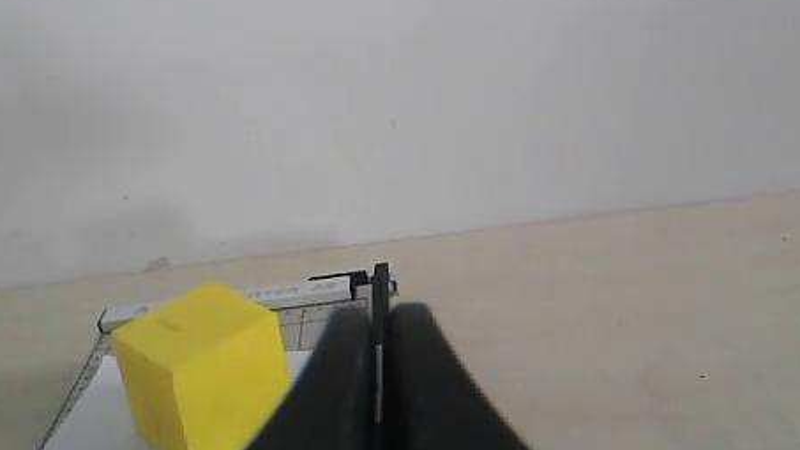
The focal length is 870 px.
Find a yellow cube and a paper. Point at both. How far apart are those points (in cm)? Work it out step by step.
Yellow cube: at (205, 375), depth ≈ 41.3 cm
Paper: at (96, 449), depth ≈ 45.2 cm
Offset across the image ≈ 8.0 cm
Depth offset = 45.2 − 41.3 = 3.9 cm
Total distance = √(offset across the image² + depth offset²) = √(8.0² + 3.9²) = 8.9 cm
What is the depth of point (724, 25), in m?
0.664
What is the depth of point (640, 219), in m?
0.701
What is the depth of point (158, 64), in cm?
67.1
